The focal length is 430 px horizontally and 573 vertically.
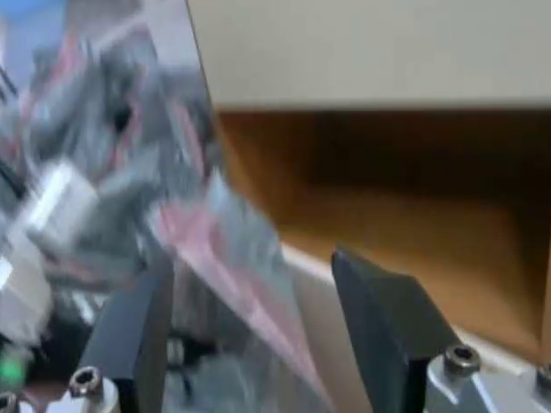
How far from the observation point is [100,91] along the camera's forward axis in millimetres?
1113

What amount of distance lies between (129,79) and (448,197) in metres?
0.857

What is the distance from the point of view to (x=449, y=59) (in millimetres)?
414

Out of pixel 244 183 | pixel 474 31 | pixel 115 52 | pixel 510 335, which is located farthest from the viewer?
pixel 115 52

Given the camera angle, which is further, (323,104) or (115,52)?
(115,52)

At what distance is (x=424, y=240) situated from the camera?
0.659 meters

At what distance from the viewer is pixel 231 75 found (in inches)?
21.17

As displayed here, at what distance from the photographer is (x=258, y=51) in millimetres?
505

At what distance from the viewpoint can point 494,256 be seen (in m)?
0.608

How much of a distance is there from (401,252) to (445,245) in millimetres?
60

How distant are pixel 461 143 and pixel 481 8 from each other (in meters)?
0.419

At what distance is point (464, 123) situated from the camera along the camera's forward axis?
0.767 metres

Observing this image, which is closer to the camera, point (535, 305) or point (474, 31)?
point (474, 31)

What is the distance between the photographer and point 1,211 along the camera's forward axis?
900 millimetres

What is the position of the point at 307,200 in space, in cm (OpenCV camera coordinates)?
(5.6, -0.7, 79.4)

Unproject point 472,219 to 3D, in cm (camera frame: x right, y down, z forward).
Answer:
(28.6, 1.6, 66.6)

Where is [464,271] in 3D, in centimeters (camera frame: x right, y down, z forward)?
(24.9, 6.6, 60.2)

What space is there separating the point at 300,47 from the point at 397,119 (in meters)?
0.396

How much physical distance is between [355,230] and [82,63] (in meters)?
0.751

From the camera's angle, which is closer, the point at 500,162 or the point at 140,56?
the point at 500,162

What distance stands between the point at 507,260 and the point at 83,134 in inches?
34.44

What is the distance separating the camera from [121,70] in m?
1.163

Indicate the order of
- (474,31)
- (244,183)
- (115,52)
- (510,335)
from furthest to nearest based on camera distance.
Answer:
(115,52), (244,183), (510,335), (474,31)
